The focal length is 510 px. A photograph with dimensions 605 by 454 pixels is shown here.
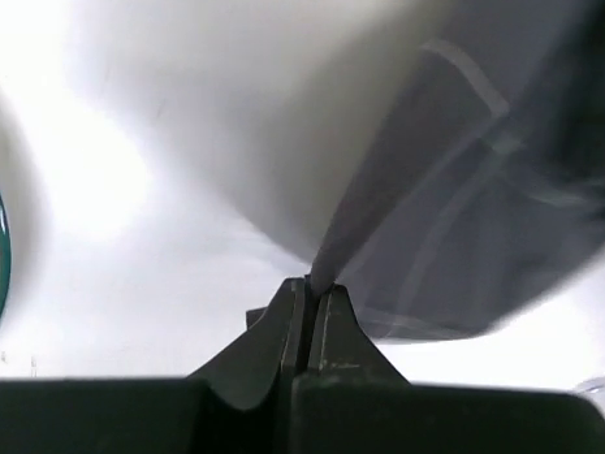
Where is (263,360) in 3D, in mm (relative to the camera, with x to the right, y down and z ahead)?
(-7, 23, 89)

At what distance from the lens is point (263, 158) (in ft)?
0.693

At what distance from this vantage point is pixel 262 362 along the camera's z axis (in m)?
0.088

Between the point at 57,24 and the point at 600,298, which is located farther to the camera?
the point at 600,298

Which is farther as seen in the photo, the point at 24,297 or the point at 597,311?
the point at 597,311

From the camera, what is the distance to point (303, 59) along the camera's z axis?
195 millimetres

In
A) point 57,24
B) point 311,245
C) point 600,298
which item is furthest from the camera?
point 600,298

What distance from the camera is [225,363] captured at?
0.288 ft

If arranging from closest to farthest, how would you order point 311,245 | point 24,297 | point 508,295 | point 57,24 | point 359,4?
point 57,24
point 359,4
point 24,297
point 311,245
point 508,295

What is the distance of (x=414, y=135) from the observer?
0.604 ft

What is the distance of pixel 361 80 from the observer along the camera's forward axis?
0.206m

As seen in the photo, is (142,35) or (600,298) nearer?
(142,35)

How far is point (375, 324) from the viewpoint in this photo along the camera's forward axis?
0.913ft

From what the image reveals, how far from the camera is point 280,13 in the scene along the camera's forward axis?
185 mm

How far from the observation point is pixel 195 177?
20.7cm

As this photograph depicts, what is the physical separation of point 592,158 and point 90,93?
0.215 metres

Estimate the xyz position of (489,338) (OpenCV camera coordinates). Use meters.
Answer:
(0.124, 0.074, 0.328)

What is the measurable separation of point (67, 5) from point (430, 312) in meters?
0.225

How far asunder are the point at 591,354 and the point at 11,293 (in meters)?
0.395

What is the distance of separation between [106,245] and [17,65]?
74mm

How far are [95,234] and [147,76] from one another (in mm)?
67

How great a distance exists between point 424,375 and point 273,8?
0.242 metres

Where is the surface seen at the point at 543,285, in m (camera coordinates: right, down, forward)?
(0.149, 0.036, 0.307)
